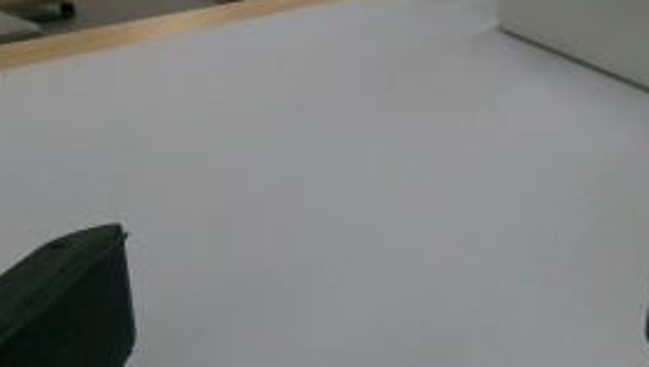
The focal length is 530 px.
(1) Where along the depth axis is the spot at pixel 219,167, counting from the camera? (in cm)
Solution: The depth is 28.6 cm.
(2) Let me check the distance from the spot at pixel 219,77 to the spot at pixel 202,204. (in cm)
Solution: Roughly 13.9 cm.
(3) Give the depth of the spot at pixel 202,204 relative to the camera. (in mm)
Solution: Around 260 mm.
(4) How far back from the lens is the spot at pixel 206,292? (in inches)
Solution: Maybe 8.5 in.
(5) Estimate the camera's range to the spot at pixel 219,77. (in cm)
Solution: Estimated at 37.0 cm.
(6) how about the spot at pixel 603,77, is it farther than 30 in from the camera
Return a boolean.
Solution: false
